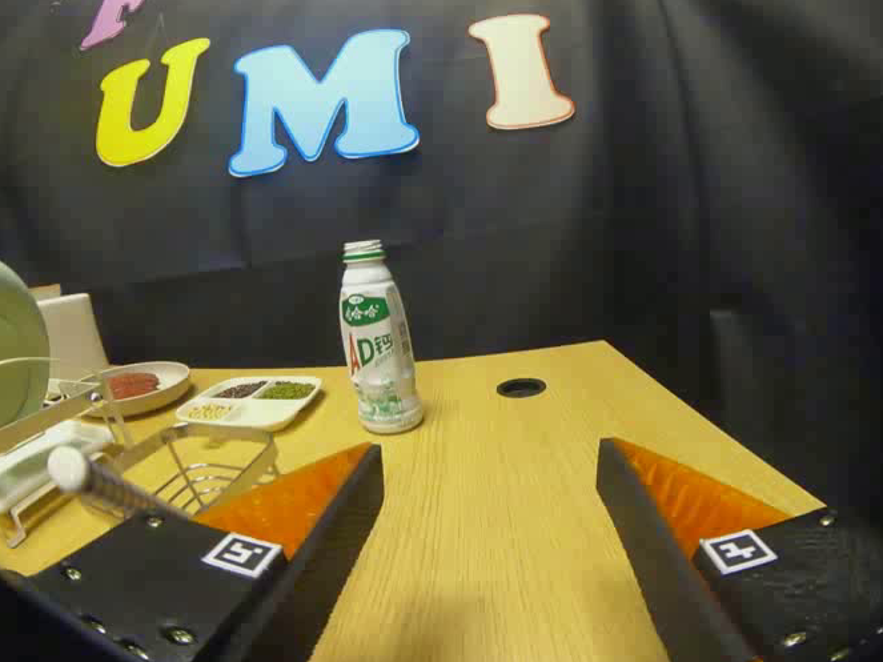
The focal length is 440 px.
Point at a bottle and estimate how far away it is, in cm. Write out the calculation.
Pixel: (378, 340)
Edges: (342, 344), (409, 330)
Apparent span = √((409 - 342)² + (344 - 330)²) = 68 px
True span ≈ 6.0 cm
Distance = focal length × true span / apparent span = 440 × 6.0 / 68 = 38.8 cm
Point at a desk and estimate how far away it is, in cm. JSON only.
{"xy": [486, 528], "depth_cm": 19.8}
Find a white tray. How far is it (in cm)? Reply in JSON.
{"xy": [248, 402], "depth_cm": 37.9}
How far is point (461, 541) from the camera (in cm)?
18.7
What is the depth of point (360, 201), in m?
0.696
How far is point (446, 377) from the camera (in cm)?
47.1
